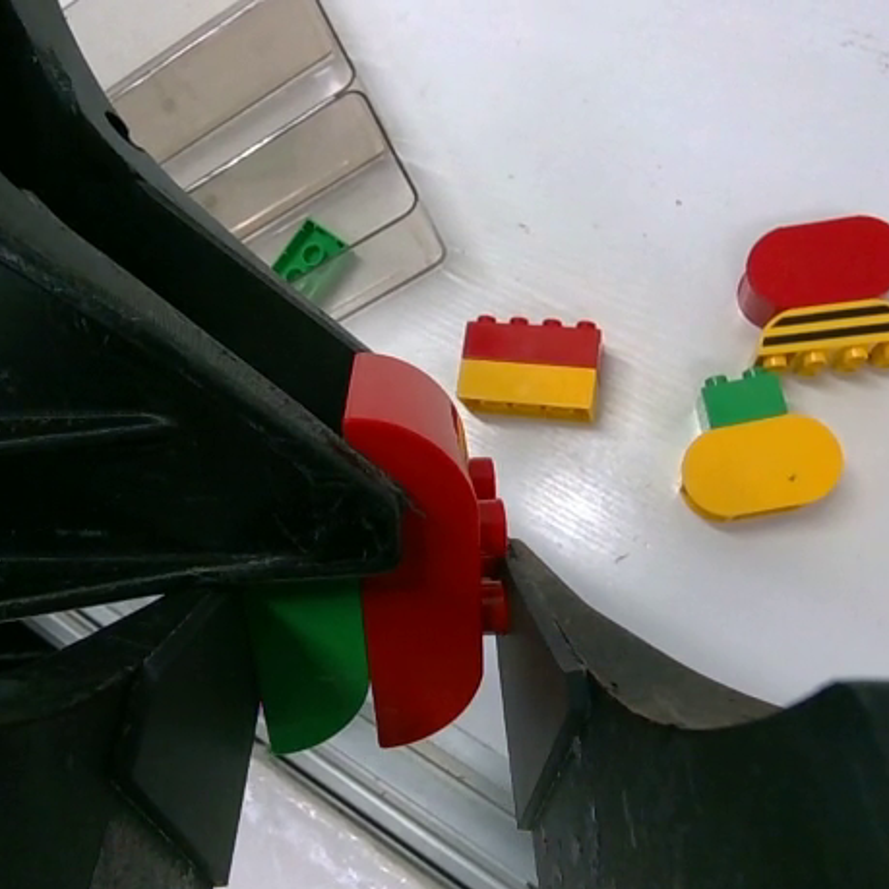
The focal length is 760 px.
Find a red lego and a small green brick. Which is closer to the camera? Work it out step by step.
Red lego: at (430, 609), depth ≈ 12.3 cm
Small green brick: at (746, 398), depth ≈ 32.4 cm
Compare the depths: 12.3 < 32.4
Closer to the camera: red lego
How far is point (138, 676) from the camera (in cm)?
8.1
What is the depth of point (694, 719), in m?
0.065
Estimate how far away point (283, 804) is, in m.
0.376
